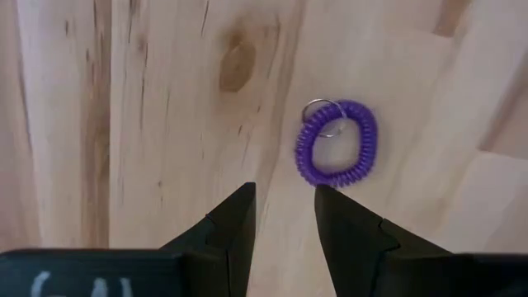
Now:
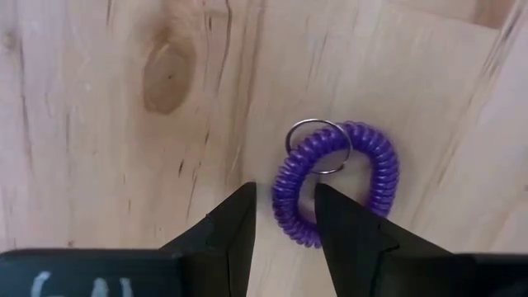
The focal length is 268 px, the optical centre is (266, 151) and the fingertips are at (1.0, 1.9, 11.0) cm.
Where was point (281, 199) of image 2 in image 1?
[300, 156]
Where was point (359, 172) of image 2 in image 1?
[352, 138]
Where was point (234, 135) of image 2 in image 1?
[277, 106]
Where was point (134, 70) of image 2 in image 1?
[214, 64]
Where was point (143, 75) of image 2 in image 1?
[220, 67]
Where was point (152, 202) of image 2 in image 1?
[219, 155]
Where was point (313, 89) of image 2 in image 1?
[328, 76]
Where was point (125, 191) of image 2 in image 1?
[202, 147]
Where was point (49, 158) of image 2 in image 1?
[153, 127]
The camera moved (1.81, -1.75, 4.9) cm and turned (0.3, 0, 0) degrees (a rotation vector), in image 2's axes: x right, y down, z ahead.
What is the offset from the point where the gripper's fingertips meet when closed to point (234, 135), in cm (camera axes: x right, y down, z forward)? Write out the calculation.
Same point in image 1: (277, 106)
Lens distortion: small
Without the rotation = (277, 106) rotated by (-0.3, 0, 0) degrees = (277, 107)
Disparity in x = 277 - 234 = 43 px
Pixels from centre = 277 - 266 = 11 px
Depth = (focal length × move right - pixels from centre × move ahead) / disparity = (268 × 1.81 - 11 × 4.9) / 43 = (485.08 - 53.9) / 43 = 431.18 / 43 = 10.0 cm
Right of the camera = (x - centre x) × depth / focal length = (234 - 266) × 10.0 / 268 = -1.2 cm
Down from the camera = (y - centre y) × depth / focal length = (135 - 151) × 10.0 / 268 = -0.6 cm
Offset = (right, down, depth) - fingertips = (-1.2, -0.6, 10.0) - (1.0, 1.9, 11.0) = (-2.2, -2.5, -1.0) cm
Between the fingers? no
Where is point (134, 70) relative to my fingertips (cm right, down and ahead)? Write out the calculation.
Same point in image 1: (214, 64)
Lens distortion: small
Without the rotation = (214, 64) rotated by (-0.3, 0, 0) degrees = (214, 66)
Disparity in x = 214 - 134 = 80 px
Pixels from centre = 214 - 266 = -52 px
Depth = (focal length × move right - pixels from centre × move ahead) / disparity = (268 × 1.81 - (-52) × 4.9) / 80 = (485.08 - (-254.8)) / 80 = 739.88 / 80 = 9.2 cm
Right of the camera = (x - centre x) × depth / focal length = (134 - 266) × 9.2 / 268 = -4.5 cm
Down from the camera = (y - centre y) × depth / focal length = (70 - 151) × 9.2 / 268 = -2.8 cm
Offset = (right, down, depth) - fingertips = (-4.5, -2.8, 9.2) - (1.0, 1.9, 11.0) = (-5.5, -4.7, -1.8) cm
Between the fingers? no
